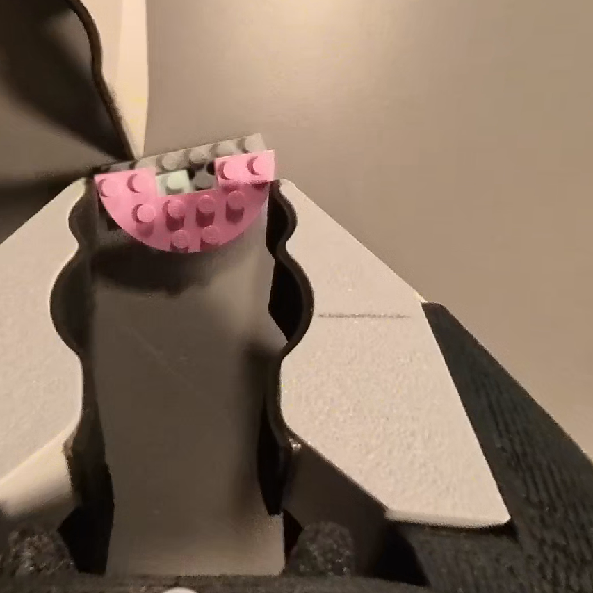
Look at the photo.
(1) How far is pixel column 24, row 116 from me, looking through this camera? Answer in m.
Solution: The camera is 0.156 meters from pixel column 24, row 116.
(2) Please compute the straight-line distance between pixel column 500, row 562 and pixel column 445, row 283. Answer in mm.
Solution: approx 102 millimeters
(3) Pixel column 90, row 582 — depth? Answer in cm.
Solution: The depth is 5.3 centimeters.
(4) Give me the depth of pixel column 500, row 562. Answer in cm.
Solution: Maybe 6.7 centimeters.
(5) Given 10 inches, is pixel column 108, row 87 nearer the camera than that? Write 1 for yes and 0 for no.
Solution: 1
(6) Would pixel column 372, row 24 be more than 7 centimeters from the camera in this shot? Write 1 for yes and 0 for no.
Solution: 1
